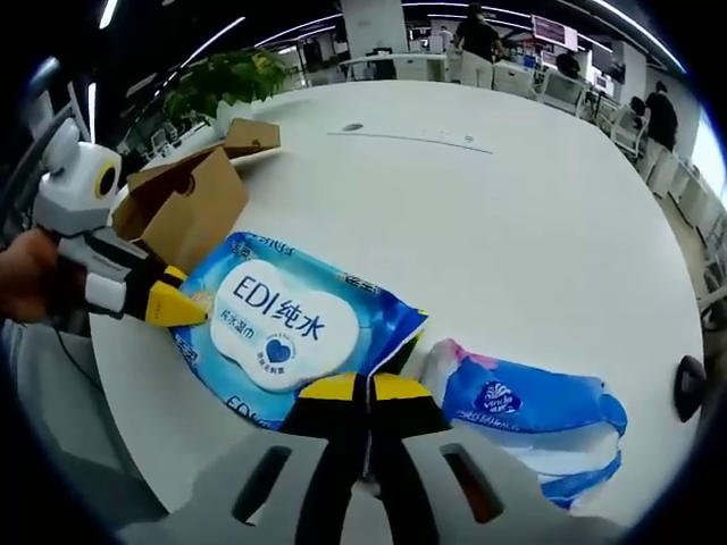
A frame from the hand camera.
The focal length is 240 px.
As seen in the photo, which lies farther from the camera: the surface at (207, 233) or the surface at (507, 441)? the surface at (207, 233)
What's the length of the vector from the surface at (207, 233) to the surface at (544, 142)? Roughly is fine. 22 inches
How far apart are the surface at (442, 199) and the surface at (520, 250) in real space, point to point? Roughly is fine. 4 inches
